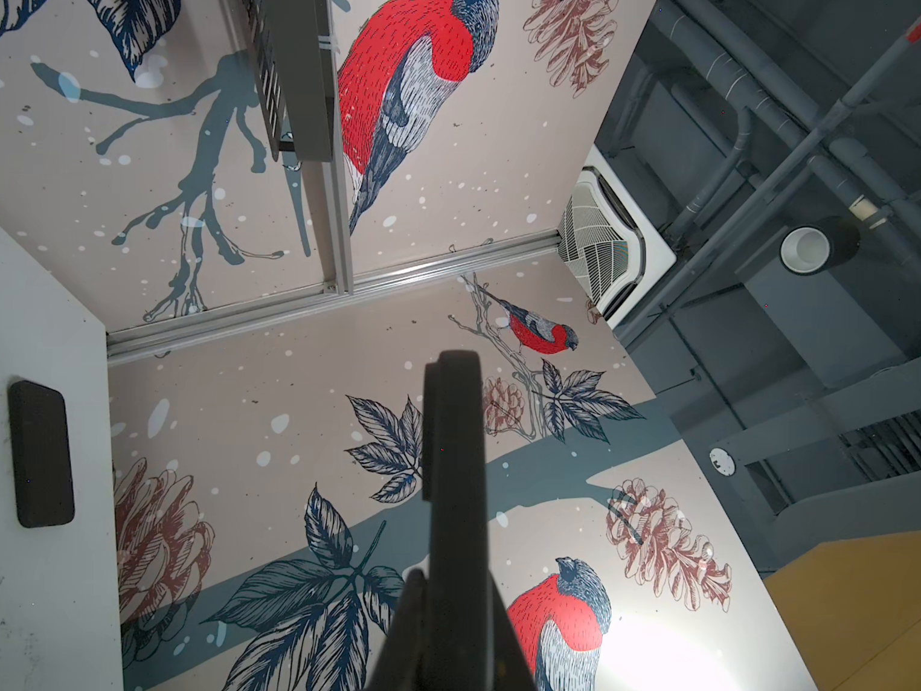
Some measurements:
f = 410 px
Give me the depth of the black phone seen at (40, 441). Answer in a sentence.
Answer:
The distance between the lens and the black phone seen at (40, 441) is 45.3 cm.
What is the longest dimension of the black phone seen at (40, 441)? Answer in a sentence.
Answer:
Judging from the image, the black phone seen at (40, 441) is about 15.0 cm long.
